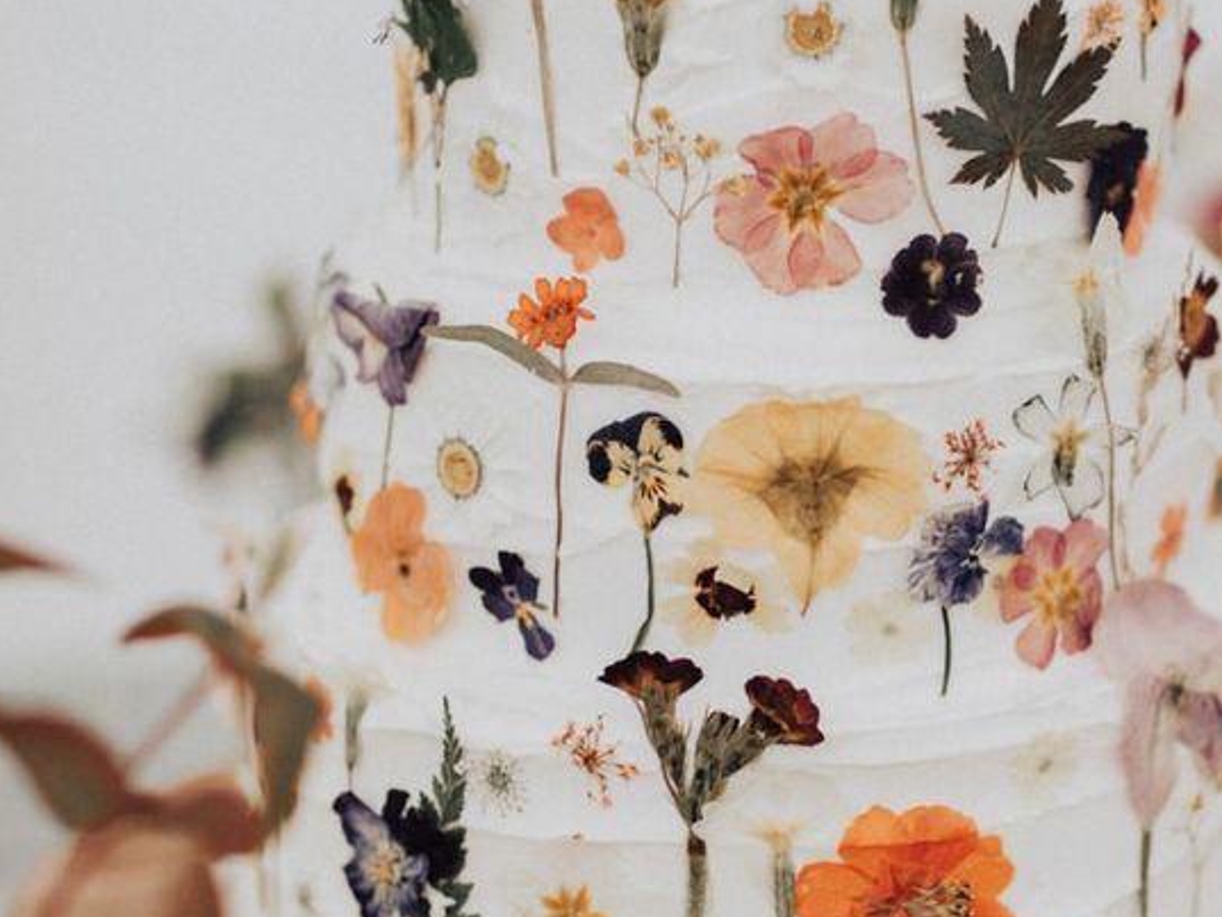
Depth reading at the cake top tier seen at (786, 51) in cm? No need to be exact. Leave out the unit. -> 81
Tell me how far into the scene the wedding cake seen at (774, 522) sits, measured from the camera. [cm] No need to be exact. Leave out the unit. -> 81
